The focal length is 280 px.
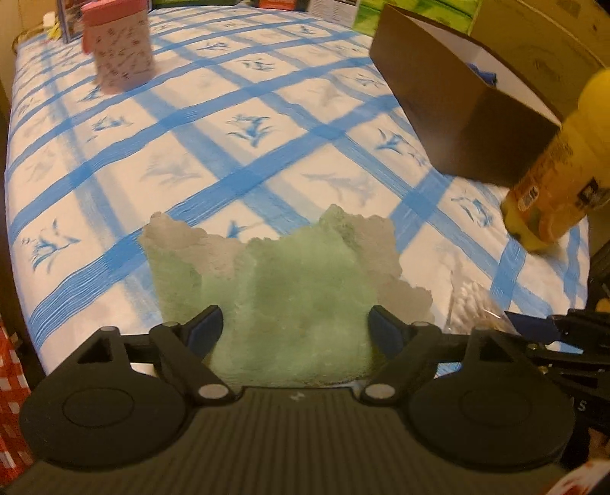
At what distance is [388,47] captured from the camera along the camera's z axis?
1.205 ft

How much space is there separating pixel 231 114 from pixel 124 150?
4.71 inches

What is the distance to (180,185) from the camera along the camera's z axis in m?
0.216

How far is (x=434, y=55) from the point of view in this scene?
251 mm

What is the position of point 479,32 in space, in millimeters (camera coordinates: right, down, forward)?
(409, -467, 405)

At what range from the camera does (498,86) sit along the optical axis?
383 millimetres

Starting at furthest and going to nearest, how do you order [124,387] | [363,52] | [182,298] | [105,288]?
[363,52] → [105,288] → [182,298] → [124,387]

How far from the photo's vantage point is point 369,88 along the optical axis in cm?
36.0

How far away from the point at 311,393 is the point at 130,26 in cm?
39.9

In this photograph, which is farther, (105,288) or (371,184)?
(371,184)

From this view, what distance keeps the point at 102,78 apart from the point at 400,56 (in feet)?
1.378

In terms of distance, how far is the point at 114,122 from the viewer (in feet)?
0.823

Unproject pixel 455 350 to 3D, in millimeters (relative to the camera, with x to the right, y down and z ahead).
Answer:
(53, 37, 79)

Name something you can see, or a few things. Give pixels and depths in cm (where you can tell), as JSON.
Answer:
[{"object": "white cloth", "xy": [267, 160], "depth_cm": 24.5}, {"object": "folded green-and-grey towel", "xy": [289, 289]}, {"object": "bag", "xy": [472, 301], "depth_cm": 18.9}]

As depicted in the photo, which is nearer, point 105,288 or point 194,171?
point 105,288

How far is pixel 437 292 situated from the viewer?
199mm

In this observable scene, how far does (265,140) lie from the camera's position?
25.9cm

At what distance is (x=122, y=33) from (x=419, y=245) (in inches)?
15.97
